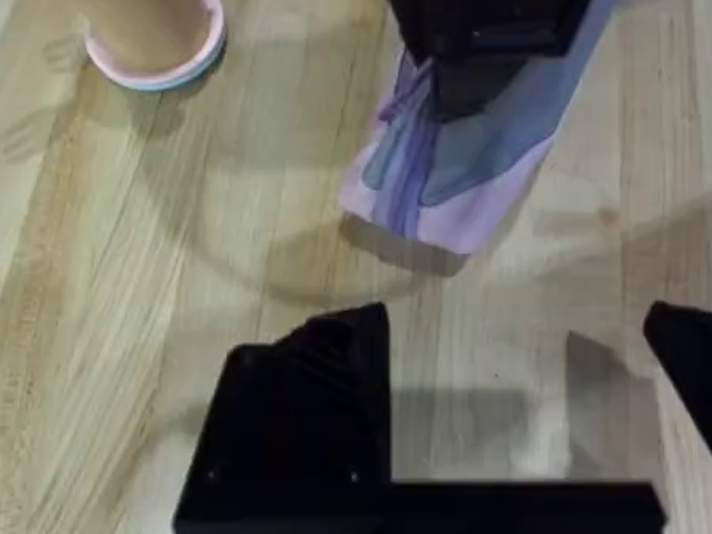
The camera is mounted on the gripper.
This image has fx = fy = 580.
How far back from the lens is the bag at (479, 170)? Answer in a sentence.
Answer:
Its depth is about 230 mm.
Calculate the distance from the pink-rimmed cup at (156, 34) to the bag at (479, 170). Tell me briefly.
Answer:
191 mm or so.
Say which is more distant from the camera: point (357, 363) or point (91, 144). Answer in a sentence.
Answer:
Point (91, 144) lies farther out.
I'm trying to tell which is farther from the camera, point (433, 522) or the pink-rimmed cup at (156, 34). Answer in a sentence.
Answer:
The pink-rimmed cup at (156, 34) is farther.
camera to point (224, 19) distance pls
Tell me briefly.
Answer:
Approximately 339 mm.
